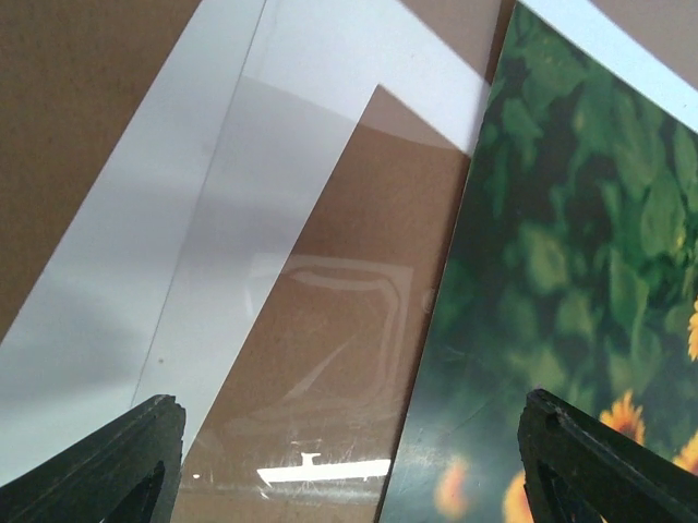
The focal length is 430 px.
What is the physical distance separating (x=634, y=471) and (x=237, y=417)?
0.095 meters

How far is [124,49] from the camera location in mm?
100

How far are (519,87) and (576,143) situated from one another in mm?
34

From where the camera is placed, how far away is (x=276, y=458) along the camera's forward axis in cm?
12.6

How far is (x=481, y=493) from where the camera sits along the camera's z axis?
0.160 m

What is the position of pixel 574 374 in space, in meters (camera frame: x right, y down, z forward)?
(0.093, 0.044, 0.174)

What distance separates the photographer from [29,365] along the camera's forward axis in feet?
0.324

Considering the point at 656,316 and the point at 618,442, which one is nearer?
the point at 618,442

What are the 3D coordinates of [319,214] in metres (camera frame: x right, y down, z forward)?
(-0.008, -0.015, 0.124)

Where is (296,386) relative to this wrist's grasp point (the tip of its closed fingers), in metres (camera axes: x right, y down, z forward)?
(-0.016, 0.001, 0.031)

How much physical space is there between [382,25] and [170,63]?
0.203ft

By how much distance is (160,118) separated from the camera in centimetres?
10.4

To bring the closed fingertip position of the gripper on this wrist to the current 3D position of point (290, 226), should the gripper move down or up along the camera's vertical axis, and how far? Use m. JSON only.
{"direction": "up", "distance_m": 0.045}

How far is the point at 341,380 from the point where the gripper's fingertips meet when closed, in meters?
0.037

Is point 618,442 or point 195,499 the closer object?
point 618,442

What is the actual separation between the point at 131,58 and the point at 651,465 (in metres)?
0.129

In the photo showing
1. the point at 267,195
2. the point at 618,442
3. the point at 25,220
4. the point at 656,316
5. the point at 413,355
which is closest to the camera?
the point at 618,442

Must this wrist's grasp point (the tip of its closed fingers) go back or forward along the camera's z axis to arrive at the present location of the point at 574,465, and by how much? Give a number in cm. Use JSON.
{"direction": "back", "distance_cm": 2.3}

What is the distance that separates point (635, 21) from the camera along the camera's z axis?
0.171 metres

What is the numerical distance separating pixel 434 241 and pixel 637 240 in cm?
10.5

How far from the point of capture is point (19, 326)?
9.7cm

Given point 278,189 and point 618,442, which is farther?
point 278,189

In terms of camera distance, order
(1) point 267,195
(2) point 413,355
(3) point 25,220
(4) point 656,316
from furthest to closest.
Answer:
(4) point 656,316 → (2) point 413,355 → (1) point 267,195 → (3) point 25,220

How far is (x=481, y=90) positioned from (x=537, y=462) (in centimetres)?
11.4

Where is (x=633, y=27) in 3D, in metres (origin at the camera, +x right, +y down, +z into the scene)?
(0.115, -0.096, 0.171)

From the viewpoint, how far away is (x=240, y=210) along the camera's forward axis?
4.51 inches

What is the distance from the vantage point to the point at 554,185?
0.159 meters
